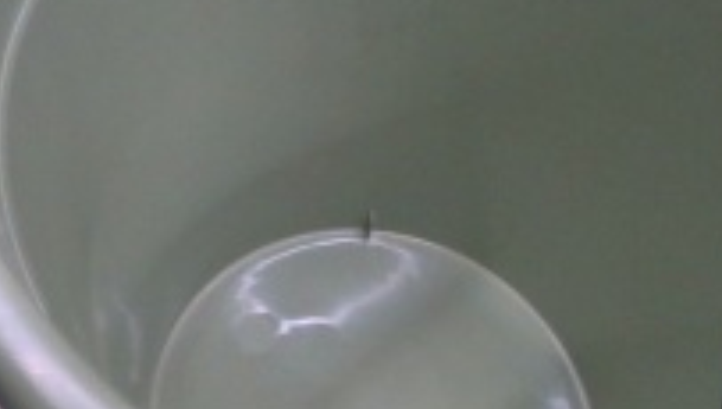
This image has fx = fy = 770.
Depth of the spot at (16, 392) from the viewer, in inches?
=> 2.8 inches
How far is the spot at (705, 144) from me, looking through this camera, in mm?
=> 202 millimeters
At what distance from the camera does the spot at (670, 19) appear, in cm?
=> 19.9 centimeters
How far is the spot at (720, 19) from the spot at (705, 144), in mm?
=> 29 millimeters
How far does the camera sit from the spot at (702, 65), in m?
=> 0.200 meters
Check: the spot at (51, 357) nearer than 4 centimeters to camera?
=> No
